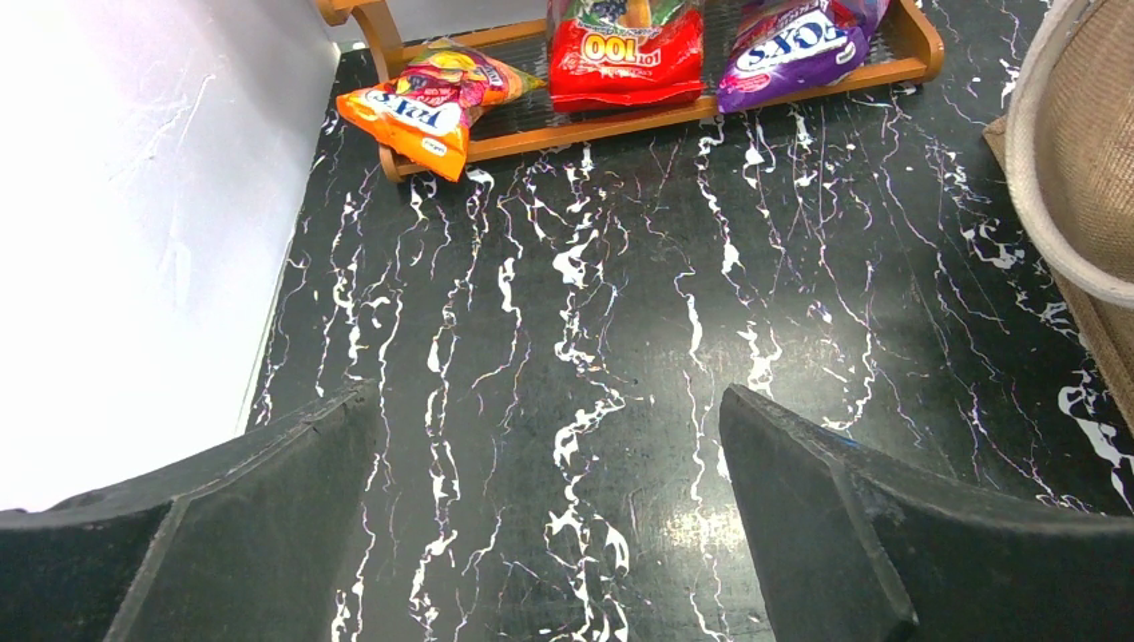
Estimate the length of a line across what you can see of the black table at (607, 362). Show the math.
True span ~ 59.3 cm
Endpoints: (250, 425), (1054, 285)
Apparent span = sqrt((1054 - 250)**2 + (425 - 285)**2) = 816 px
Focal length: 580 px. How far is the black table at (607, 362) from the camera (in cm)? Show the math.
Distance from the camera = focal length * true span / apparent span = 580 * 59.3 / 816 = 42.1 cm
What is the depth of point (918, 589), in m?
0.069
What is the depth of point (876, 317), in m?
0.406
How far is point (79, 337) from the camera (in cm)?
36.1
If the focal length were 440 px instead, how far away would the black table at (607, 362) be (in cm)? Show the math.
Distance from the camera = focal length * true span / apparent span = 440 * 59.3 / 816 = 32.0 cm
